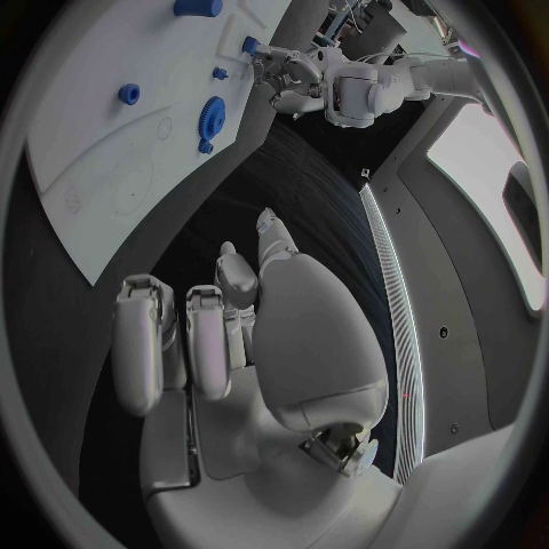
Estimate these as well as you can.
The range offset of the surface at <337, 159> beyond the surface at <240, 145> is 1923 millimetres.
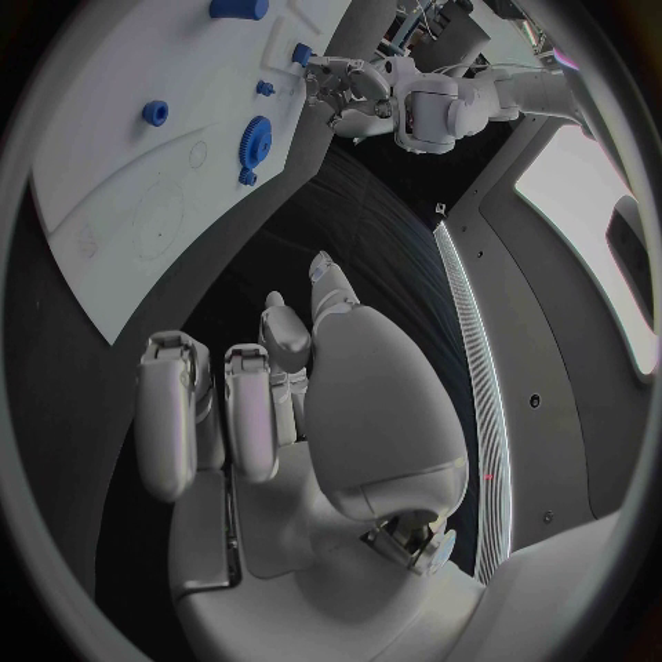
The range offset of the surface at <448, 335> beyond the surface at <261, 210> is 947 millimetres.
